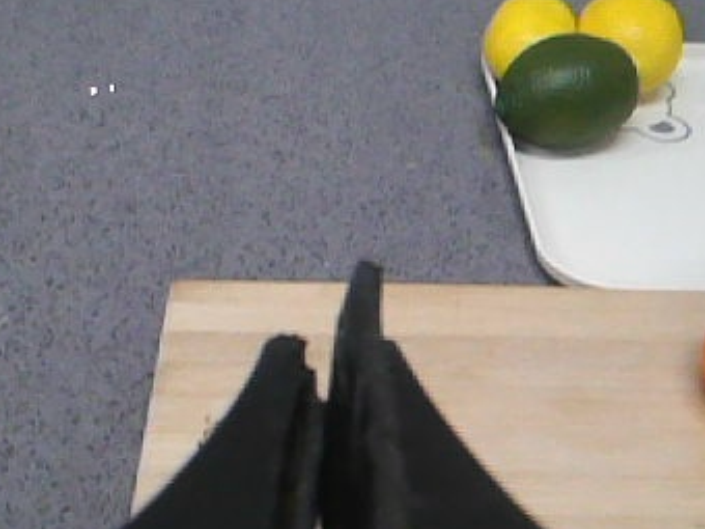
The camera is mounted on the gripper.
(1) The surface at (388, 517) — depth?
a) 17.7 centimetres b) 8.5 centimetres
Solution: b)
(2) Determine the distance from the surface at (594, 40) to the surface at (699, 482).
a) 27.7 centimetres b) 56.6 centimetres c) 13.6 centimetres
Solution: a)
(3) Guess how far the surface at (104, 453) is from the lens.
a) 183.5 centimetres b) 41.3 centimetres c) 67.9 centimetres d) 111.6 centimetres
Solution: b)
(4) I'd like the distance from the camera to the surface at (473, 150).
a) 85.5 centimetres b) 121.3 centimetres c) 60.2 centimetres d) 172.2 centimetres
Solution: c)
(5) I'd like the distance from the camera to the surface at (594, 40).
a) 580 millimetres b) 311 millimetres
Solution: a)
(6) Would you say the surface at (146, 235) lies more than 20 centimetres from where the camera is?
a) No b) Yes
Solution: b)
